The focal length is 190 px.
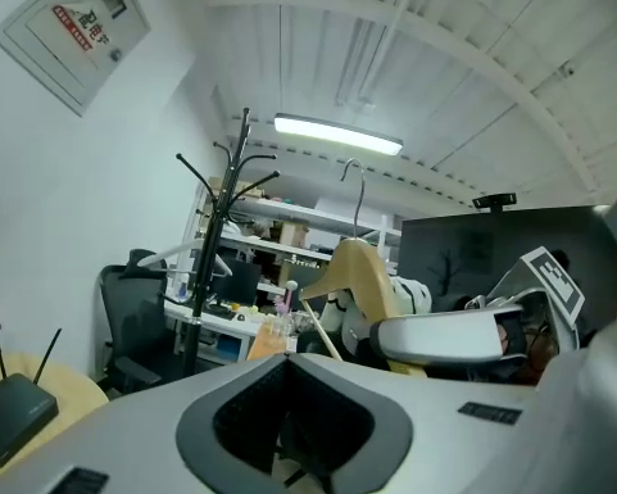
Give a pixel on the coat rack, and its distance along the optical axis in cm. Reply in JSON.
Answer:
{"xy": [219, 205], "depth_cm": 62.7}

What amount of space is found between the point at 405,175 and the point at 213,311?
283.1 cm

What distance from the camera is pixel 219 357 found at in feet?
5.566

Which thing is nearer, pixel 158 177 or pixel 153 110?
pixel 153 110

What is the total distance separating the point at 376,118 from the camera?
72.07 inches

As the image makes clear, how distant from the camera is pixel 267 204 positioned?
1.964 m

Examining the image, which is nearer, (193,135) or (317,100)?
(193,135)

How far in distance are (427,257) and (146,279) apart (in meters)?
1.739

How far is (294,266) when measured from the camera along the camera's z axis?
1548 mm

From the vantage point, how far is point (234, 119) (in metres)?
2.169

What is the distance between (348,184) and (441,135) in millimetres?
1368

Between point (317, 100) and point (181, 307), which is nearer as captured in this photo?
point (181, 307)

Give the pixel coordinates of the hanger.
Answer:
[361, 284]

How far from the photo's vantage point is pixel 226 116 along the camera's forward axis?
2074mm

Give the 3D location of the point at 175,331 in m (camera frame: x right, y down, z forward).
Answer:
(-1.323, 0.853, 1.582)

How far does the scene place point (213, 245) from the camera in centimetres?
61.9

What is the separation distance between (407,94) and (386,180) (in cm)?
146.5

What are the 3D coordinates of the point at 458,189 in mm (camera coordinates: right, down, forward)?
(2271, -872, 2520)

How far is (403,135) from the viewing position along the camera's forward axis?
1.971m
